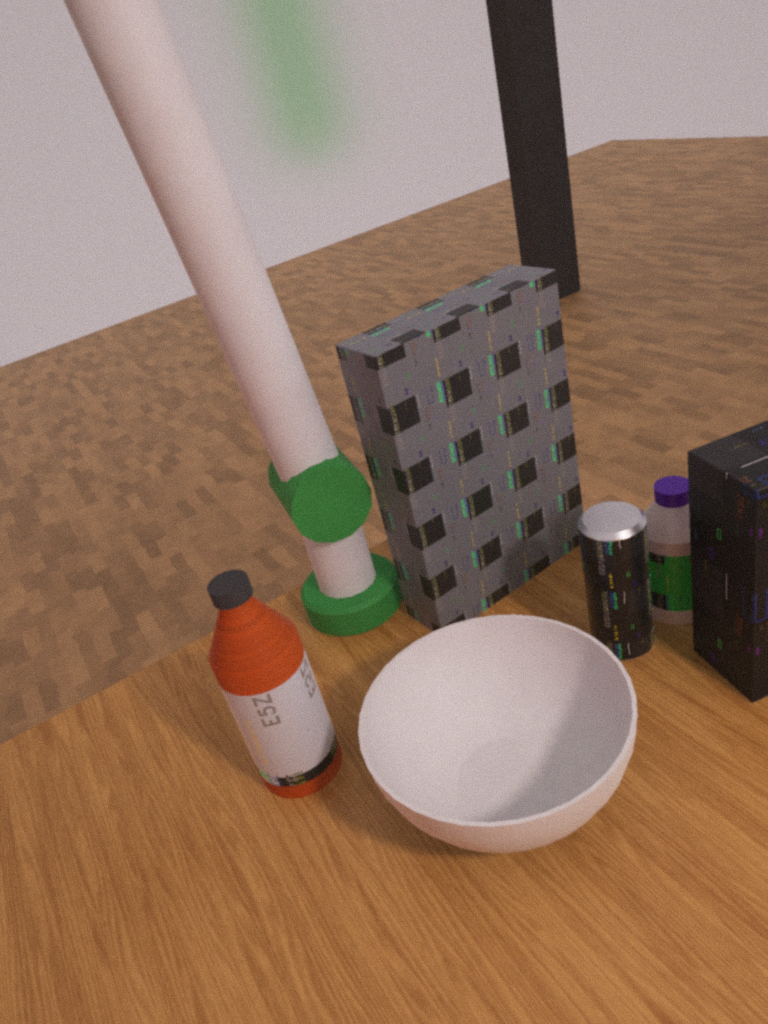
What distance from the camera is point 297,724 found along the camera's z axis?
1.958 ft

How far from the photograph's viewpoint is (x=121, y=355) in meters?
4.144

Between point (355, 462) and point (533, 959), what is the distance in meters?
2.075

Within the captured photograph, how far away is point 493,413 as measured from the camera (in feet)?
2.278

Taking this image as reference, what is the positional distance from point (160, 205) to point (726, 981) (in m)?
0.632

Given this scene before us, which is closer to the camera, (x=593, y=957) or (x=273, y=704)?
(x=593, y=957)

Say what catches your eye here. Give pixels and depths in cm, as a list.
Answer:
- box [469, 440]: 68.8 cm
- can [617, 577]: 62.5 cm

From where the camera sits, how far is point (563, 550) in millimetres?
813

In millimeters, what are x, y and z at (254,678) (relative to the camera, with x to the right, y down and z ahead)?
(-92, 119, 564)

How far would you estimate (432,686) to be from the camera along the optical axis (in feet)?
2.106

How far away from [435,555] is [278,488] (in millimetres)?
160

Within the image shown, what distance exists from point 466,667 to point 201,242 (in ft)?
1.290

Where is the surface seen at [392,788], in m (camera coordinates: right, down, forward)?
(0.006, 0.197, 0.563)

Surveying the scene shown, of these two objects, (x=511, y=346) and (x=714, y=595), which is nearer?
(x=714, y=595)

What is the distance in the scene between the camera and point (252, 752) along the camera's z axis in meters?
0.620

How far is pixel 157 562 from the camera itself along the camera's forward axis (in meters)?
2.262

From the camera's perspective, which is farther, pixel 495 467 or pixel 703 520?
pixel 495 467

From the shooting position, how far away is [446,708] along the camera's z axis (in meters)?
0.642
